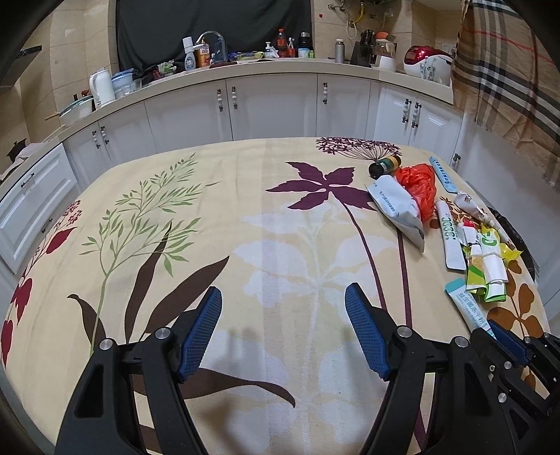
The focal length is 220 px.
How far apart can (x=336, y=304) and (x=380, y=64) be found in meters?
1.404

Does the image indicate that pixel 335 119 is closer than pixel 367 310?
No

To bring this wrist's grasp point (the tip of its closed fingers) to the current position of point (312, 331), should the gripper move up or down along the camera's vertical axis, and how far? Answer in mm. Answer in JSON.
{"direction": "down", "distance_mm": 30}

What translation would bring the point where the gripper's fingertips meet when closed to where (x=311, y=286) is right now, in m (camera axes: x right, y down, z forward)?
(0.022, 0.004, 0.028)

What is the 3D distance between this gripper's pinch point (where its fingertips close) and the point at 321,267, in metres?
0.052

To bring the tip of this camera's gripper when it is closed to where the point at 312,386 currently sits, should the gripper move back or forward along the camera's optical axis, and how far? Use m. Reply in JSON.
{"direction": "back", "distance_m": 0.024}

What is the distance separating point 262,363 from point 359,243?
131mm

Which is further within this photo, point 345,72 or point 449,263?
point 345,72

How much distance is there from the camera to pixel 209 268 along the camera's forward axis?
6.76 inches

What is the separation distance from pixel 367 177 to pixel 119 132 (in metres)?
1.244

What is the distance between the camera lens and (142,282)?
0.159m

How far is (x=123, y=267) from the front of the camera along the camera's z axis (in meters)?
0.170

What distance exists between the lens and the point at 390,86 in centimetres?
77.3

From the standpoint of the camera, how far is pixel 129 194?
27.1 cm

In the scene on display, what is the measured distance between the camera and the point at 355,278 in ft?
0.533

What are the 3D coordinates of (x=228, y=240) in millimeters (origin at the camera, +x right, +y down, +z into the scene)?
(-51, 6, 194)

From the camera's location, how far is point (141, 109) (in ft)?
2.544

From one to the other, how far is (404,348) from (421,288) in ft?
0.367

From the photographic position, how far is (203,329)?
0.286 feet

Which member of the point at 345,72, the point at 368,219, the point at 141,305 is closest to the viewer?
the point at 141,305

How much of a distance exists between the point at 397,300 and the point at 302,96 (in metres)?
1.049

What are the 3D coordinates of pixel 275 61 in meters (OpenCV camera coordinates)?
(-0.035, -0.808, 0.757)

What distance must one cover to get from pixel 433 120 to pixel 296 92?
64.1 cm

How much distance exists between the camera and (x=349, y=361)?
116 mm

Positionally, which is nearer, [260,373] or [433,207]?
[260,373]

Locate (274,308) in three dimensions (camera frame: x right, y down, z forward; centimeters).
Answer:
(-0.6, 5.2, 14.6)

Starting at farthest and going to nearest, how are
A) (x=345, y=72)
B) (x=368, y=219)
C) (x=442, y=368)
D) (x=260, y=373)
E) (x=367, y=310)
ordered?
(x=345, y=72) > (x=368, y=219) > (x=260, y=373) > (x=367, y=310) > (x=442, y=368)
